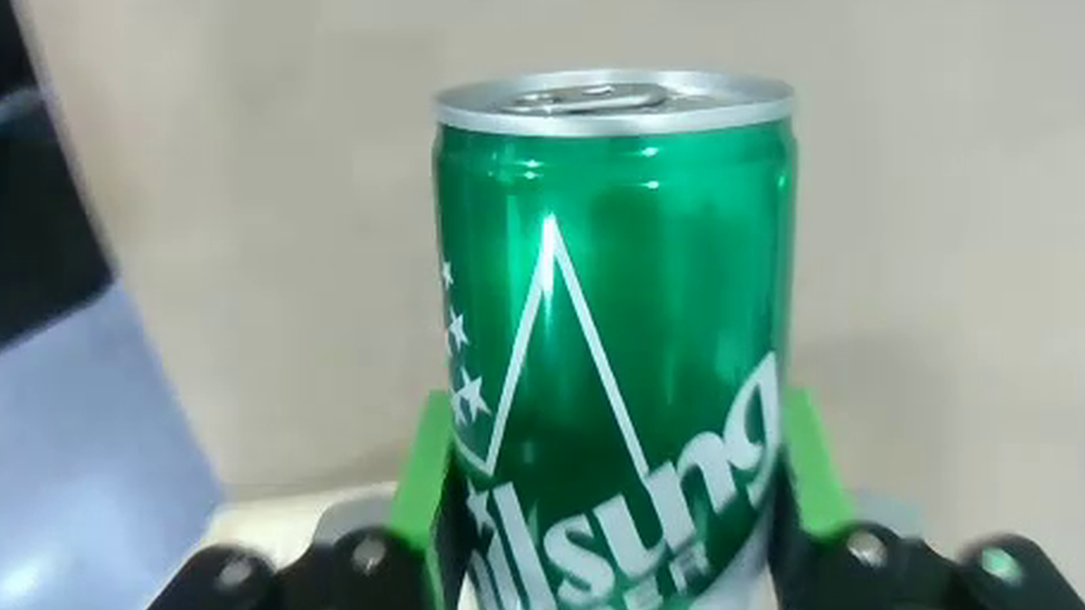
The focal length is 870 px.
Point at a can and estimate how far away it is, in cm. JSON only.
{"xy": [616, 201], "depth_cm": 9.8}
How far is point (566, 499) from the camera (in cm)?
10.6
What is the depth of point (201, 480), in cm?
156.0
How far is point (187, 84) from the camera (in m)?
0.41
